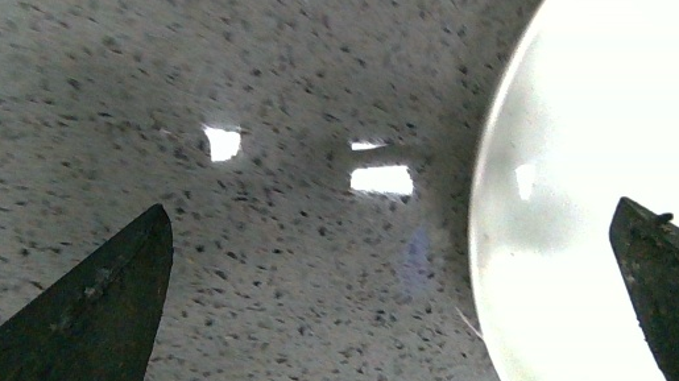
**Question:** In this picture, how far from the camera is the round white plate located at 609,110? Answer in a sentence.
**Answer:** From the lens, the round white plate located at 609,110 is about 13.7 centimetres away.

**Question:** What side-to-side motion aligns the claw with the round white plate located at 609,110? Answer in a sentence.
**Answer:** To line the gripper up with the round white plate located at 609,110, it needs to move 6.2 centimetres right.

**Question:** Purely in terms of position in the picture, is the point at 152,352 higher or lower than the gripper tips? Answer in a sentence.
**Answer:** In the picture, the point at 152,352 appears lower than the gripper tips.

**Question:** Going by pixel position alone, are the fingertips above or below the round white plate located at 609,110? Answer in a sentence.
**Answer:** The fingertips appear below the round white plate located at 609,110 in the 2D image.

